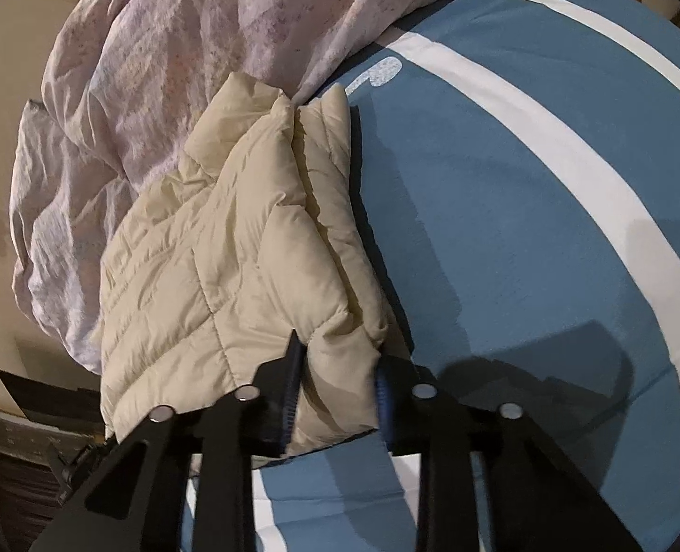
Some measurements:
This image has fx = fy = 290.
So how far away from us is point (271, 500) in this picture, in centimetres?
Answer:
Around 15.1 centimetres
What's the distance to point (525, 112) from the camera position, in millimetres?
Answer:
Around 113 millimetres
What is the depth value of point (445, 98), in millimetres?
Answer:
Around 148 millimetres
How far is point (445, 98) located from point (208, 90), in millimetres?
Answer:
Around 211 millimetres
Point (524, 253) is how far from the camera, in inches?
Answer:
Around 4.2 inches
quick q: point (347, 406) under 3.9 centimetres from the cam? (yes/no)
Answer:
No
